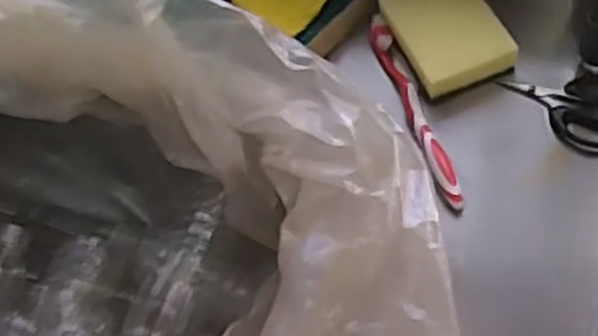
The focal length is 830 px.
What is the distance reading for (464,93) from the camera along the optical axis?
648mm

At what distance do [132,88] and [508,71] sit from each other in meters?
0.286

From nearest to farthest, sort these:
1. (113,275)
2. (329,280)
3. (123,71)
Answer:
(329,280) → (123,71) → (113,275)

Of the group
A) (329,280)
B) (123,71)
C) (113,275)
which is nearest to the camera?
(329,280)

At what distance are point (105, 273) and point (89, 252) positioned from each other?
2.5cm

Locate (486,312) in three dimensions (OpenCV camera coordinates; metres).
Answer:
(0.126, 0.096, 0.550)

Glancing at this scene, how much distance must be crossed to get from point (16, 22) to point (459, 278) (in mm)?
340

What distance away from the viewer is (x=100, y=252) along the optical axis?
0.766 meters

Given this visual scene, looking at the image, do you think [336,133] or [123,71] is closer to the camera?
[336,133]

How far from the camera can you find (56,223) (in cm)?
85.0

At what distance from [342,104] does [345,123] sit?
0.017 meters

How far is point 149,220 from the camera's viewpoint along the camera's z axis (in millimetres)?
852

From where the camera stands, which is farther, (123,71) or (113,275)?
(113,275)

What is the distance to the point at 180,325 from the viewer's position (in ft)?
2.393

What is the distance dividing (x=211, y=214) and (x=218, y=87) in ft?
0.661

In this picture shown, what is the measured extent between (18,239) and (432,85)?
0.406 metres

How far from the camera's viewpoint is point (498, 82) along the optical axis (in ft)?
2.106

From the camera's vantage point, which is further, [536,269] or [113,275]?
[113,275]

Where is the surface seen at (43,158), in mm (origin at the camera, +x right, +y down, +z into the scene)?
(-240, -10, 836)

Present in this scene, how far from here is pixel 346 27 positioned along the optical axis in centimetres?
68.6

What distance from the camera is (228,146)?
0.591m

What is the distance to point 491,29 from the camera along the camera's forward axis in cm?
63.7

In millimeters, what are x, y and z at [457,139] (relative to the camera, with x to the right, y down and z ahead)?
(122, -22, 630)
